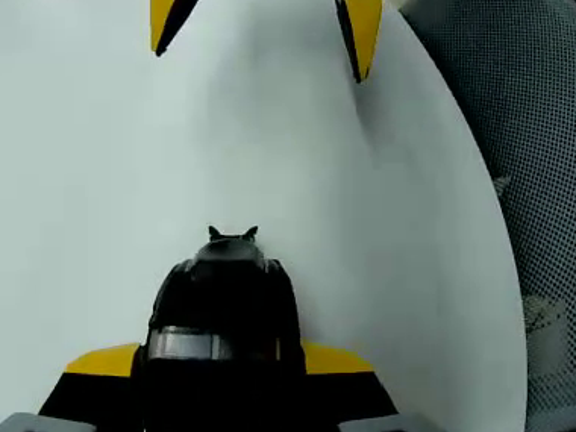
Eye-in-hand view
Question: Along the viewing direction, how far away is pixel x=97, y=316? [metres]
Answer: ~0.156 m

Question: Now determine: pixel x=240, y=21 or pixel x=105, y=131, which is farther from the camera?
Answer: Pixel x=240, y=21

Question: Estimate how far pixel x=341, y=256 lies from pixel x=205, y=184 in the physical scene. [metres]
Answer: ~0.096 m

Question: Report the point-to-point distance between pixel x=105, y=131 and pixel x=402, y=253. [metres]
Answer: ~0.226 m

